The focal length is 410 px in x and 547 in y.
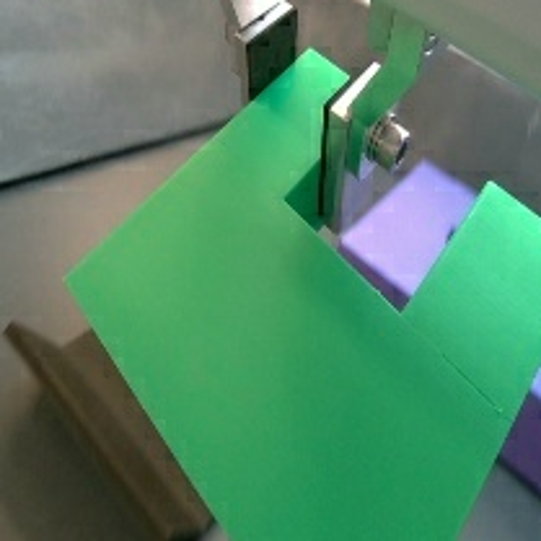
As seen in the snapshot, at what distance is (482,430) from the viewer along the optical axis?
0.086 m

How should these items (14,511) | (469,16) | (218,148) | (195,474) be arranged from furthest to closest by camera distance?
1. (14,511)
2. (218,148)
3. (195,474)
4. (469,16)

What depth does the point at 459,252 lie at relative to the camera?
0.105m

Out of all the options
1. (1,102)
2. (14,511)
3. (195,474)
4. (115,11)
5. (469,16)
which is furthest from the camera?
(115,11)

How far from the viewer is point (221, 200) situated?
0.117 metres

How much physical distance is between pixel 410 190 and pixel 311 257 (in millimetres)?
343

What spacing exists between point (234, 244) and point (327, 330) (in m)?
0.031

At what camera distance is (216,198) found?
117mm

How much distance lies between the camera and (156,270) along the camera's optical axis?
4.28 inches

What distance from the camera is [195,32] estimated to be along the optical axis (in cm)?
51.4

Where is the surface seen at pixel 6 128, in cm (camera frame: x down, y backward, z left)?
(-8.9, -33.5, 21.9)

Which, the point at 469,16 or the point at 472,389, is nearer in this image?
the point at 469,16

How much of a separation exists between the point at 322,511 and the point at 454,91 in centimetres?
54.6

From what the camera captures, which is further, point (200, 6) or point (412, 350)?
point (200, 6)

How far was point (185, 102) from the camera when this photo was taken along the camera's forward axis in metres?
0.482

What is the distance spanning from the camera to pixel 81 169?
381 millimetres

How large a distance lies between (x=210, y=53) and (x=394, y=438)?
20.21 inches

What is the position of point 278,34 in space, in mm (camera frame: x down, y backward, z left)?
(-57, -129, -3)

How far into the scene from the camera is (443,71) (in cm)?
52.9

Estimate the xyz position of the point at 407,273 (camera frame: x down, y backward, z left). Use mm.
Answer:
(1, -310, -106)

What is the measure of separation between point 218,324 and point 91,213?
0.933 feet

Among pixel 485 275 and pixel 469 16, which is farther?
pixel 485 275

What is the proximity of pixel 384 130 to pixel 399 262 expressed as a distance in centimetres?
22.3
